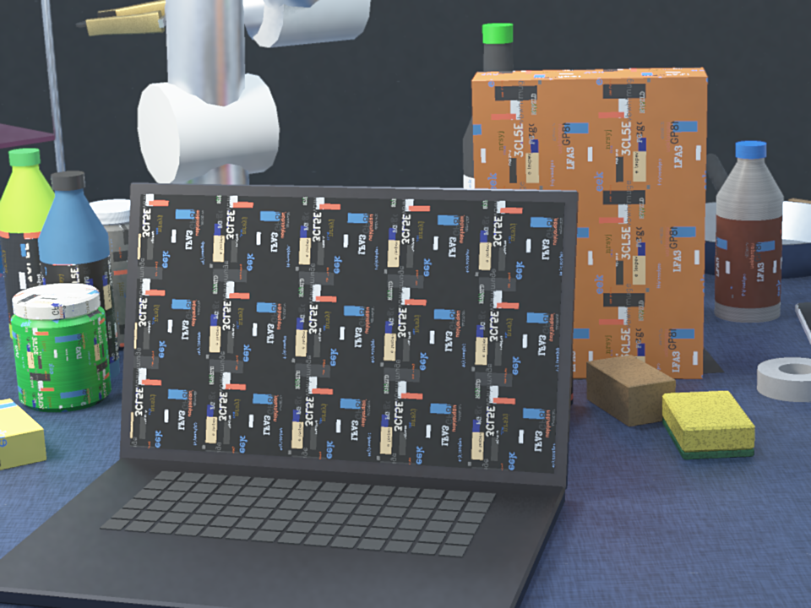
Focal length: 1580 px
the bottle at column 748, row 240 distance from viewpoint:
1.58 m
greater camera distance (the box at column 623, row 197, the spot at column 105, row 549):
The box at column 623, row 197
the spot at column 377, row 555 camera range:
1.06 m
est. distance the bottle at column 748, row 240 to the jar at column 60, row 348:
0.68 m
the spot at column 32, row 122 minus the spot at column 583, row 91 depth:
3.70 m
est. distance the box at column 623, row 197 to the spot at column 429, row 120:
3.64 m
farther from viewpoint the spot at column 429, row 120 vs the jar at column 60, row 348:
The spot at column 429, row 120
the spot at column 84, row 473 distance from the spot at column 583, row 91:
0.53 m
